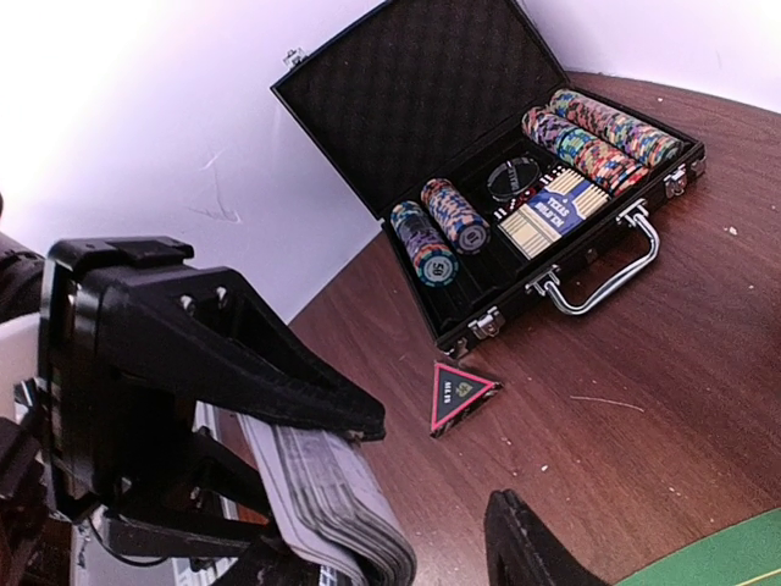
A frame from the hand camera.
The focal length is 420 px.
Please state the horizontal and vertical adjustment that aligns the gripper's axis with the open black chip case at pixel (537, 208). [cm]
Right by 12.7cm; up by 1.3cm
depth from camera for the open black chip case at pixel (537, 208)
[cm]
35.7cm
